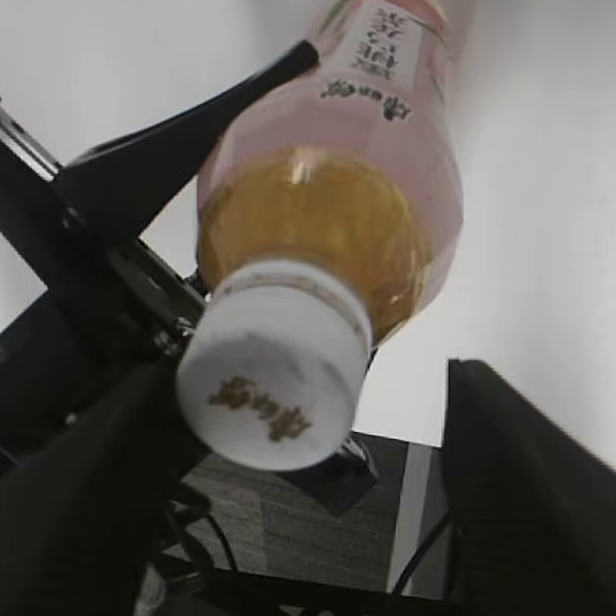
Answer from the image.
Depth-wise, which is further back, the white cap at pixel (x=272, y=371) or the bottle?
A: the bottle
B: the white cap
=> A
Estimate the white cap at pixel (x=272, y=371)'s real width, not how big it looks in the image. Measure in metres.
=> 0.03 meters
